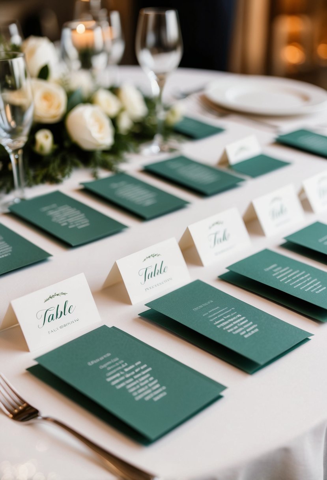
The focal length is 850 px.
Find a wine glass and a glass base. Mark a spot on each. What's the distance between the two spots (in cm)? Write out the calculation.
Wine glass: at (158, 57), depth ≈ 114.1 cm
Glass base: at (158, 147), depth ≈ 120.1 cm
Gap across the image ≈ 11.5 cm
Depth gap = 120.1 − 114.1 = 6.0 cm
Straight-line distance = √(gap across the image² + depth gap²) = √(11.5² + 6.0²) = 13.0 cm
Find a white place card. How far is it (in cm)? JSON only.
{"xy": [55, 311], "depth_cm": 82.0}
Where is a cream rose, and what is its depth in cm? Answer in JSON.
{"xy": [90, 127], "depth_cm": 109.3}
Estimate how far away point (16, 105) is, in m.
0.950
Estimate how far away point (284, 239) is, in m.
0.974
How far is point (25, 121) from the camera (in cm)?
96.4
